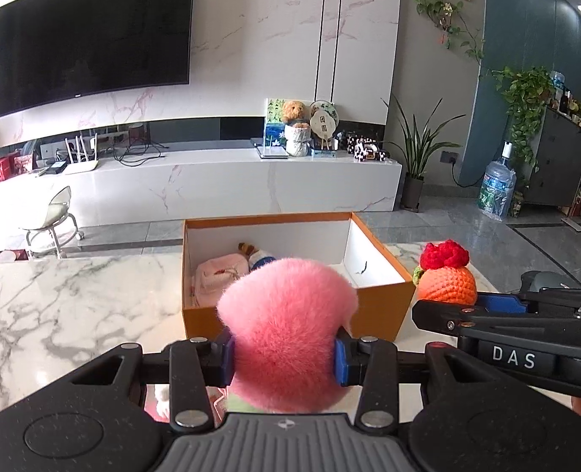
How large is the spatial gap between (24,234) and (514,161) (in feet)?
11.18

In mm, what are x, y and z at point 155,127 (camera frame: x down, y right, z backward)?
(-610, -745, -1573)

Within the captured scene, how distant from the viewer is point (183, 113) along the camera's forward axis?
1.56m

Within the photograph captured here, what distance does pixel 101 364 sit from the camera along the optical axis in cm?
7.7

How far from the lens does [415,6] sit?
1.50m

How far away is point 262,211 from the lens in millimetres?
1683

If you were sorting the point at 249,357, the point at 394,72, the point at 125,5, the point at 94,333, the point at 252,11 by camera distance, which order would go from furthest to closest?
the point at 394,72
the point at 252,11
the point at 125,5
the point at 94,333
the point at 249,357

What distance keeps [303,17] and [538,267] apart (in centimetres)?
196.7

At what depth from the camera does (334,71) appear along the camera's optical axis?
1630mm

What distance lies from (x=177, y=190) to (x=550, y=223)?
3.00m

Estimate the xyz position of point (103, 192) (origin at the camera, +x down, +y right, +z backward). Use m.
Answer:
(-0.231, -0.943, -1.393)

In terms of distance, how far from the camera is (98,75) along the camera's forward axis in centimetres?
122.3

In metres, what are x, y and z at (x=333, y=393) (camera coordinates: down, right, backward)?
(0.063, 0.018, -0.116)

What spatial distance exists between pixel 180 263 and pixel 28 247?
3.844 feet

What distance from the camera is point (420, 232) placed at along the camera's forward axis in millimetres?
1685

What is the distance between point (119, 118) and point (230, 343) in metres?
1.77

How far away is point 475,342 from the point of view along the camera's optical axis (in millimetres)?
123

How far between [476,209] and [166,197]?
2122 mm

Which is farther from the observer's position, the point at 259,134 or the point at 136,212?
the point at 259,134

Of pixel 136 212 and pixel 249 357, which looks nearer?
pixel 249 357

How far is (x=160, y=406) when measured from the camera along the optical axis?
0.913ft

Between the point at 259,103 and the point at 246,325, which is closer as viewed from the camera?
the point at 246,325

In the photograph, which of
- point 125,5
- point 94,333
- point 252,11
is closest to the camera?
point 94,333
